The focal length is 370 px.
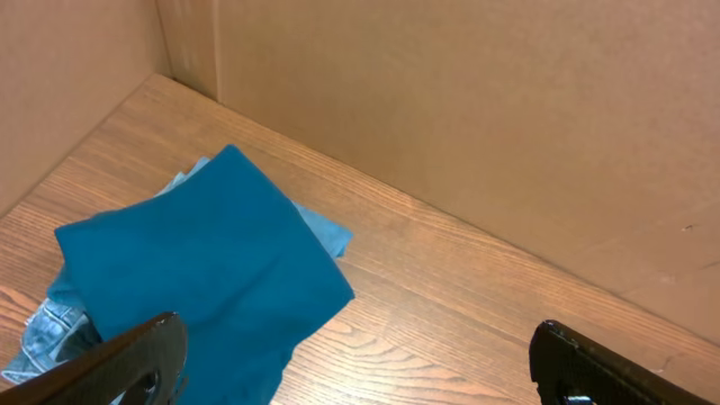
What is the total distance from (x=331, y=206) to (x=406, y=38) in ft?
0.94

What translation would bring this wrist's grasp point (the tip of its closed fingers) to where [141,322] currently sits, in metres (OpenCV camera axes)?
(-0.190, 0.069, 0.218)

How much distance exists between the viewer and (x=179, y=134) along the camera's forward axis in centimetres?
57.9

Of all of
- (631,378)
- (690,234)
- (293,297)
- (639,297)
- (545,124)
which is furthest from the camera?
(639,297)

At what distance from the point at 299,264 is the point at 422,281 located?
0.27 metres

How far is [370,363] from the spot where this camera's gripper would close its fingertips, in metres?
0.46

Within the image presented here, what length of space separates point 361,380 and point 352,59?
42.6 centimetres

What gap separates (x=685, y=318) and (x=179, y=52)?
101.3 cm

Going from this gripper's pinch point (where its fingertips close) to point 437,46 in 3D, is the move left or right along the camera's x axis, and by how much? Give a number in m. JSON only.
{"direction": "right", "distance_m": 0.087}

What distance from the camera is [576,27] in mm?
351

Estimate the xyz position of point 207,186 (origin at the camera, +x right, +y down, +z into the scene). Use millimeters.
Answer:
(-165, -19, 391)

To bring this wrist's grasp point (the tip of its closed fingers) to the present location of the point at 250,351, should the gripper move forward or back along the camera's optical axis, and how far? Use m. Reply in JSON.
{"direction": "forward", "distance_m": 0.227}

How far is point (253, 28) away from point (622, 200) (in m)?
0.56

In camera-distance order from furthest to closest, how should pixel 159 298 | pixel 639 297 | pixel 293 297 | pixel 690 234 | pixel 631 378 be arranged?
pixel 639 297 > pixel 690 234 > pixel 293 297 > pixel 159 298 > pixel 631 378

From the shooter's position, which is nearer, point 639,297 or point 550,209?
point 550,209

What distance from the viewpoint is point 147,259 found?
336 mm

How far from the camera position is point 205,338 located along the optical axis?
31.7cm

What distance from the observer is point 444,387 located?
0.52 meters

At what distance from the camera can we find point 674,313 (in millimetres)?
685

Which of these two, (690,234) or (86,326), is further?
(690,234)

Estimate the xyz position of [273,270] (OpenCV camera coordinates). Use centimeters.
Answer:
(-9.0, 6.9, 37.4)

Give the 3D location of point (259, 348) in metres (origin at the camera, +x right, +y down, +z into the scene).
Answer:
(-0.092, 0.130, 0.327)

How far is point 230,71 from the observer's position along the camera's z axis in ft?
1.82

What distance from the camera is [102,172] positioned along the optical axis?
517 millimetres

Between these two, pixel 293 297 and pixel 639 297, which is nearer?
pixel 293 297

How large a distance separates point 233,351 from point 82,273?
0.481ft

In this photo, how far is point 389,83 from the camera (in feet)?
1.57
